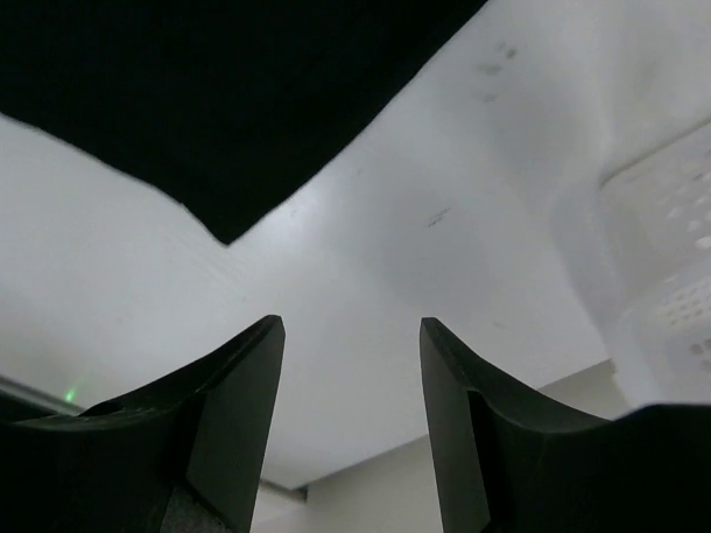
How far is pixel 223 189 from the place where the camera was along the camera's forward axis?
0.815 ft

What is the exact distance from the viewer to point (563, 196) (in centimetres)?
26.8

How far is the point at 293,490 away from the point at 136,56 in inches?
19.44

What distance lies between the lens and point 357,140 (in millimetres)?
237

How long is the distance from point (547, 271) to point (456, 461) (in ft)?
0.82

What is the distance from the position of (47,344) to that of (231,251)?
0.17m

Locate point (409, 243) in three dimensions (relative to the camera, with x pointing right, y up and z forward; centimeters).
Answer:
(3.4, 1.5, 28.7)

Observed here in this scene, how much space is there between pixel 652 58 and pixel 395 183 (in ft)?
0.45

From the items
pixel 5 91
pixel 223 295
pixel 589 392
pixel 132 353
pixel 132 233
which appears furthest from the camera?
pixel 589 392

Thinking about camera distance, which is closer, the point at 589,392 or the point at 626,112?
the point at 626,112

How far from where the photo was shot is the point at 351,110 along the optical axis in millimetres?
223

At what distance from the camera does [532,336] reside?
362mm

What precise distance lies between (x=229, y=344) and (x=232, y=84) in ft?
0.46

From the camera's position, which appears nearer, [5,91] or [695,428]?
[695,428]

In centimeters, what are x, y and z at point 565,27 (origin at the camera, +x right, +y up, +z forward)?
(9.5, 10.8, 20.3)

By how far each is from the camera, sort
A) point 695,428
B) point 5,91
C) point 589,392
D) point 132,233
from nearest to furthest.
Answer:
point 695,428 < point 5,91 < point 132,233 < point 589,392

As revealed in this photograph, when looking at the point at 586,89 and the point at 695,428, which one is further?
the point at 586,89

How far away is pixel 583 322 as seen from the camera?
1.159 ft

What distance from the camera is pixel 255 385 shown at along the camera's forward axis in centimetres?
11.7

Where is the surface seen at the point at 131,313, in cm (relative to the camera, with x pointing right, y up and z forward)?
(-15.3, -3.2, 31.4)

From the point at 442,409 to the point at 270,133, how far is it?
0.17m

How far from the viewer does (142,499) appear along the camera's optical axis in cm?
6.2

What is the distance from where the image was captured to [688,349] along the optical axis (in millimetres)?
349
